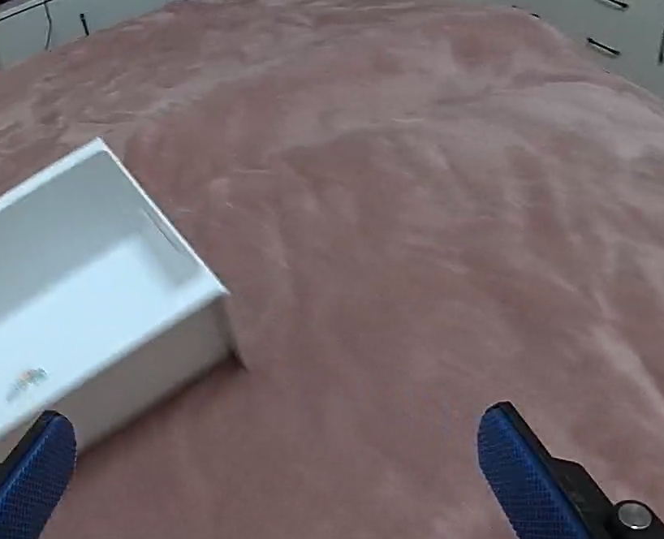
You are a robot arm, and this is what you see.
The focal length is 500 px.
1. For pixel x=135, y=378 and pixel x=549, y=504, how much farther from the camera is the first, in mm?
Close to 204 mm.
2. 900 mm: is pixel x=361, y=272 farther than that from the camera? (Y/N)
N
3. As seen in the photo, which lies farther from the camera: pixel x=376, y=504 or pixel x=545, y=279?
pixel x=545, y=279
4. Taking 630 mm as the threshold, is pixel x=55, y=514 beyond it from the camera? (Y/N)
N
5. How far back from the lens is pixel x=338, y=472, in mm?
288 mm or so.
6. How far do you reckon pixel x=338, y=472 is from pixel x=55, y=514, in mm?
Looks like 190 mm.
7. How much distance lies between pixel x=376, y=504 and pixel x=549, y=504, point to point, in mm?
It's about 218 mm.
